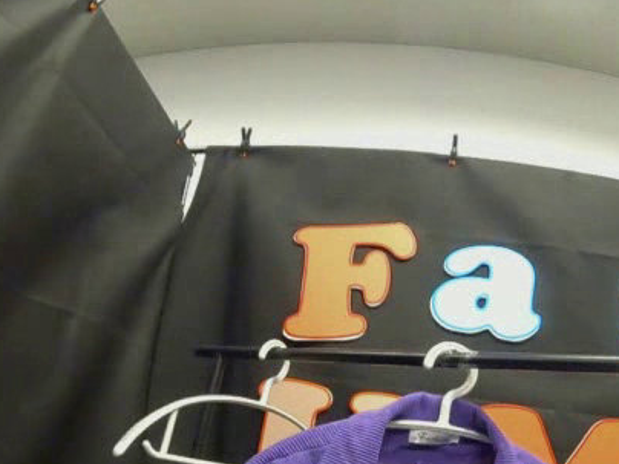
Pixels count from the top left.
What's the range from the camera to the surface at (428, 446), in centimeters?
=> The depth is 43.0 centimeters.
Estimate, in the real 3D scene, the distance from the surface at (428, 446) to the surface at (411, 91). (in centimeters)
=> About 223.1 centimeters, straight-line.
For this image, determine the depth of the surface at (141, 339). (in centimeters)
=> About 108.7 centimeters.
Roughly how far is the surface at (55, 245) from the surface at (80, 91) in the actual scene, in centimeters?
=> 36.2 centimeters
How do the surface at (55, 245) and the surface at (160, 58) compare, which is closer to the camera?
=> The surface at (55, 245) is in front.
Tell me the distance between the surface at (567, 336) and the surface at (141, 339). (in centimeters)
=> 94.3 centimeters or so.
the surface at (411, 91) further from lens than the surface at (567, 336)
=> yes
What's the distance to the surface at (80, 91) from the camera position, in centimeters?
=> Its depth is about 89.2 centimeters.
